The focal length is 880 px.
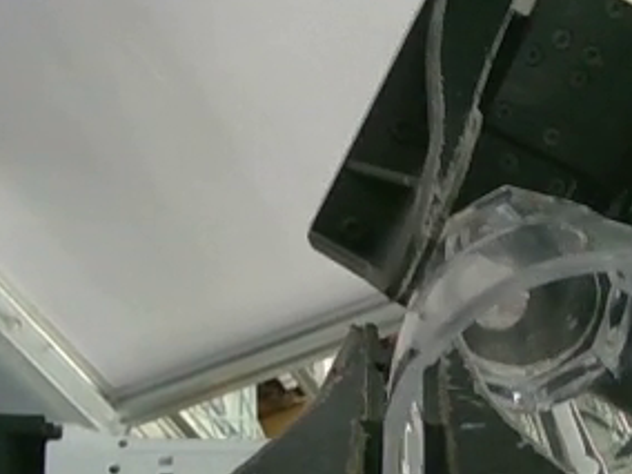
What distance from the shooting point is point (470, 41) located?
0.21 metres

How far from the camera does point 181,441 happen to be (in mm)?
532

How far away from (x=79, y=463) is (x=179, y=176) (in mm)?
303

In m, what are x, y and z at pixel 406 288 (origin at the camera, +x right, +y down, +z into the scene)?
(0.019, 0.011, 0.182)

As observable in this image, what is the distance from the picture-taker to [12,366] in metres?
0.78

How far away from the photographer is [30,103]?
0.70 m

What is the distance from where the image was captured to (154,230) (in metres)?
0.78

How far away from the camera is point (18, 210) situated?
2.499 feet

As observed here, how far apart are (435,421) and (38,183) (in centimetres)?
69.4

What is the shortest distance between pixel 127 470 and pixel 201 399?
0.38 meters

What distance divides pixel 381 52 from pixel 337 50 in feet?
0.12

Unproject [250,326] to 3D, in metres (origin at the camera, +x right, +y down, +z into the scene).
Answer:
(-0.062, 0.087, 0.866)

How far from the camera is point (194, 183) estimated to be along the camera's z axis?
75.4cm

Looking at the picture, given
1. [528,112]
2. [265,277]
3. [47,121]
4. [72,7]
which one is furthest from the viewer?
[265,277]

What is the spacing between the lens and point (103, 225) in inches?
30.60

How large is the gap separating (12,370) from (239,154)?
0.882 ft

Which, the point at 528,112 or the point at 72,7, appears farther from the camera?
the point at 72,7

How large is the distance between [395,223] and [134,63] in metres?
0.50

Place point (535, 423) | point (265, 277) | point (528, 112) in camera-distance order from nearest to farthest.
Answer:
1. point (535, 423)
2. point (528, 112)
3. point (265, 277)

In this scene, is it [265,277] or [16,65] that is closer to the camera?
[16,65]

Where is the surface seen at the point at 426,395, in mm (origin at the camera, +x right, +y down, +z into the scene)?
(14, 20, 109)

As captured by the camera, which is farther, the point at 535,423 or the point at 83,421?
the point at 83,421

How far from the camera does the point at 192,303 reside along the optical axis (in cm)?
84.3
